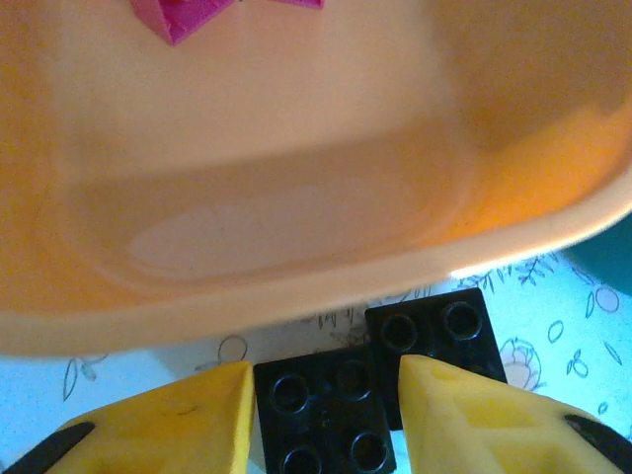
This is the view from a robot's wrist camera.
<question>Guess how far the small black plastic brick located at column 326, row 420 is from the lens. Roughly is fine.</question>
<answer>Somewhere near 9 cm.</answer>
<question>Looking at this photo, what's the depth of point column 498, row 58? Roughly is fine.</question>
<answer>That's 12 cm.</answer>
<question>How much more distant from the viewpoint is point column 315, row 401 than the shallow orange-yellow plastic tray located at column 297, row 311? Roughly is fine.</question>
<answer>Approximately 4 cm.</answer>
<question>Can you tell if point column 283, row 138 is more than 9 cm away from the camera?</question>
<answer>yep</answer>
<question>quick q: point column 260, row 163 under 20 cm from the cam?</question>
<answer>yep</answer>
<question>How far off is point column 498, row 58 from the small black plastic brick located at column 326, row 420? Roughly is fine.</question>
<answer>Around 12 cm.</answer>
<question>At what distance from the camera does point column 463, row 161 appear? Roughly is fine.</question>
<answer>It's 13 cm away.</answer>
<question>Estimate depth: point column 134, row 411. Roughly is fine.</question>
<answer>I'd estimate 7 cm.</answer>
